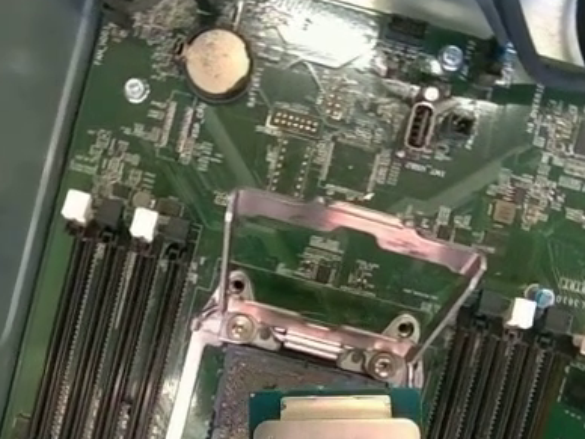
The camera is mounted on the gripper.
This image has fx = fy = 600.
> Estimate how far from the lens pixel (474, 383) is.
7.4 inches.
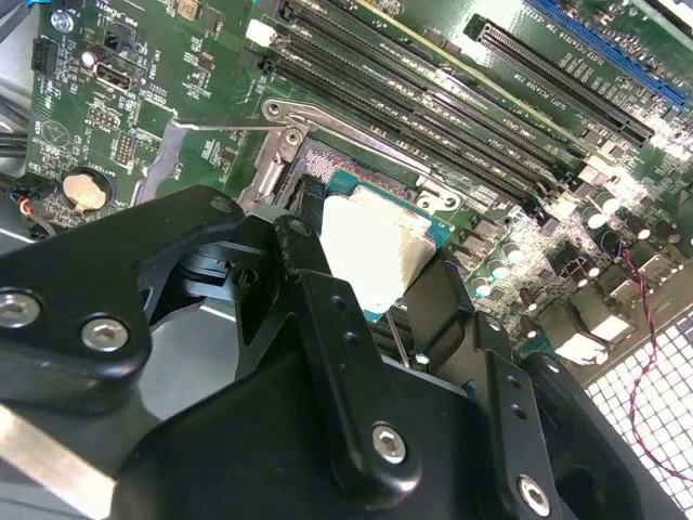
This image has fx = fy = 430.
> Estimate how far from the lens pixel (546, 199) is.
7.6 inches.
